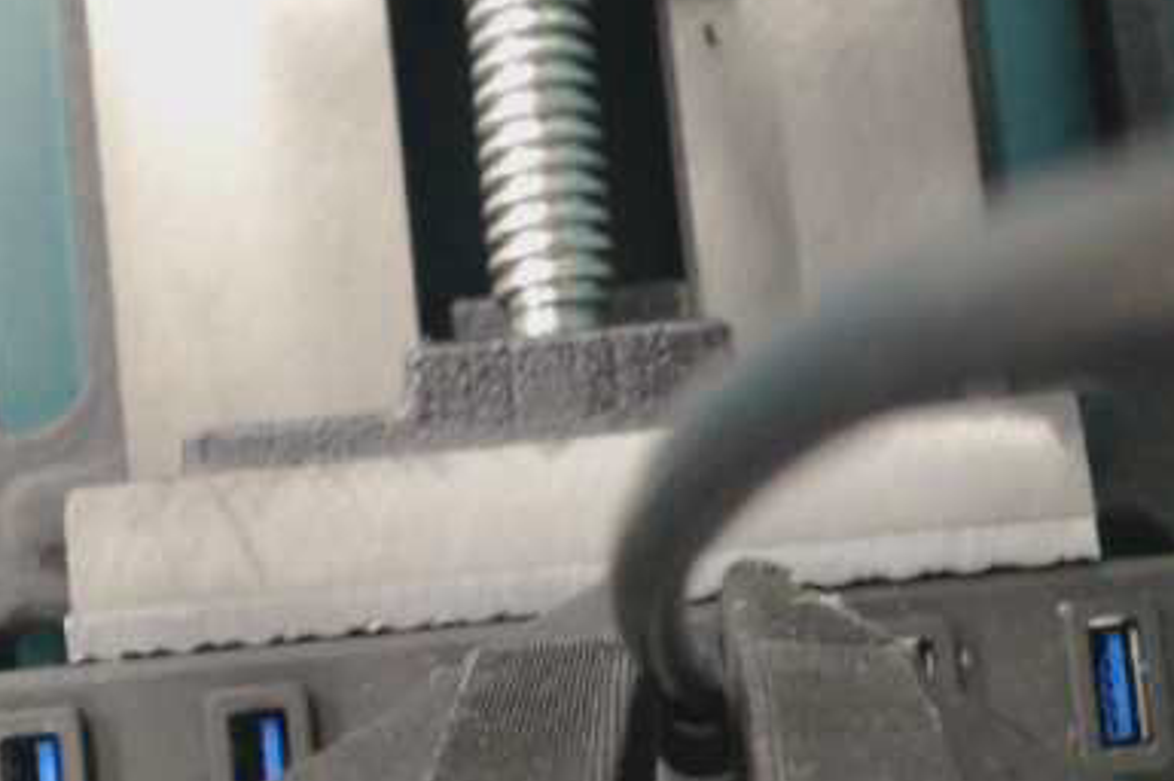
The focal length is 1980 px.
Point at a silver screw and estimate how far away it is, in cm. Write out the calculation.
Pixel: (529, 19)
Opposite edges: (476, 98), (597, 87)
Span in the image = √((597 - 476)² + (98 - 87)²) = 121 px
Real span ≈ 1.3 cm
Distance from the camera = focal length · real span / span in the image = 1980 · 1.3 / 121 = 21.3 cm
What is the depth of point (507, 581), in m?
0.191
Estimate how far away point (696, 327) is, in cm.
20.1
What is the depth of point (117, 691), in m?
0.186
